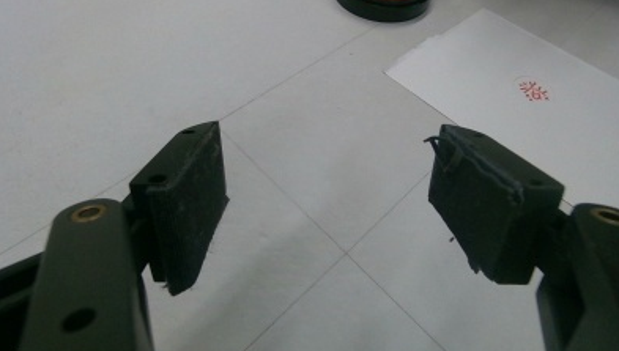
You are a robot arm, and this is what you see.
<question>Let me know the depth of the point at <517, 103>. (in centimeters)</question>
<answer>about 19.5 cm</answer>
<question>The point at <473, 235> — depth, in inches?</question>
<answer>about 3.5 in</answer>
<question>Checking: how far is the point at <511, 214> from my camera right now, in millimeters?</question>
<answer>about 75 mm</answer>
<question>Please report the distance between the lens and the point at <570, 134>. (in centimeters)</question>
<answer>about 18.4 cm</answer>
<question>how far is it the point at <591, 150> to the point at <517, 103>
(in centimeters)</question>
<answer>about 4.3 cm</answer>
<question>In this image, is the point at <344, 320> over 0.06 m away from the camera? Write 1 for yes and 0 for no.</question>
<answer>1</answer>
